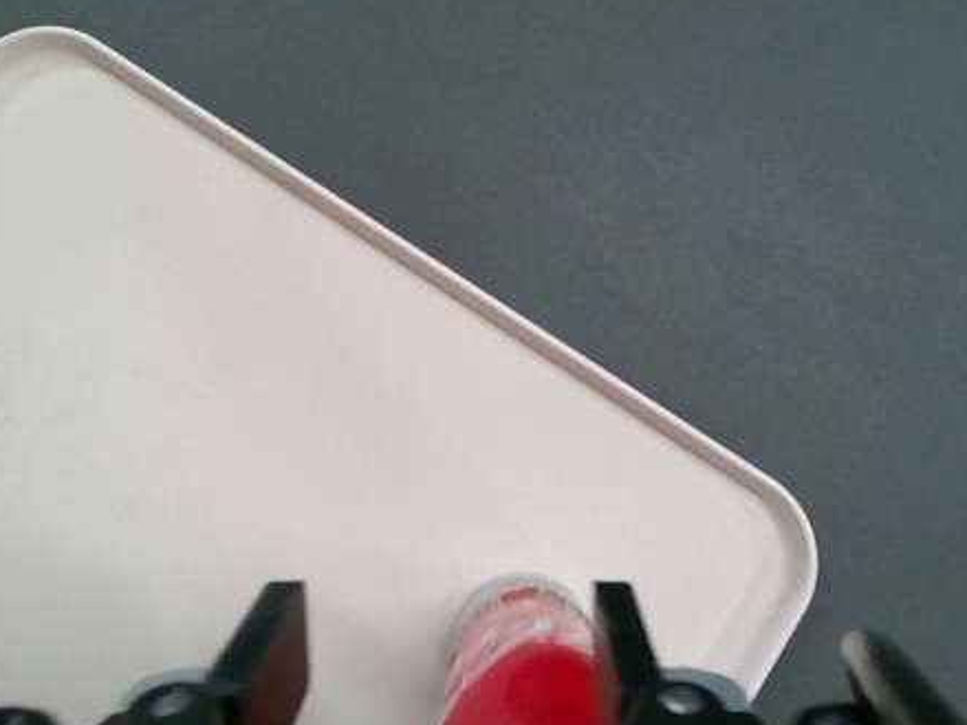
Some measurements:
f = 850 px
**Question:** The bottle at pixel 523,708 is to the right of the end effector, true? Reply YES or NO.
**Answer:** YES.

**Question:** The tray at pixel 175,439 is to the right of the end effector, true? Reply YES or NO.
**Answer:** NO.

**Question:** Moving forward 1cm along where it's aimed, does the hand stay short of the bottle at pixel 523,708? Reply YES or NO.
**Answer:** YES.

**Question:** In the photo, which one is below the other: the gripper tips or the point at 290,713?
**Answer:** The point at 290,713.

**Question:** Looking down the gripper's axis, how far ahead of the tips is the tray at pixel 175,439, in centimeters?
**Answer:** 15cm.

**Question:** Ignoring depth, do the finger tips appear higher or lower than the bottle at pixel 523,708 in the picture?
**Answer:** Higher.

